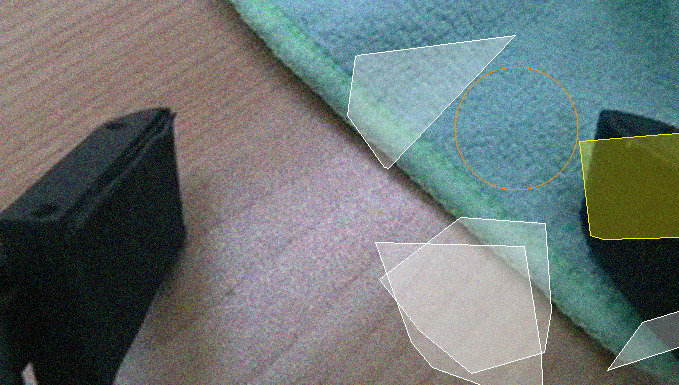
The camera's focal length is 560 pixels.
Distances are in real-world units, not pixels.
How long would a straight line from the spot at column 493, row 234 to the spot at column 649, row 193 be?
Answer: 0.026 meters
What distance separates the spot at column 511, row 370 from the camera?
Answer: 0.096 meters
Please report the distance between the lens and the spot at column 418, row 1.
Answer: 0.103 meters
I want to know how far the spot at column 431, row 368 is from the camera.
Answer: 0.096 meters
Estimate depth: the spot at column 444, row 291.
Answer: 0.100 meters
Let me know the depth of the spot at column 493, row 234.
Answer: 0.094 meters
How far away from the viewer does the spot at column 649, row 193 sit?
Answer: 0.076 meters
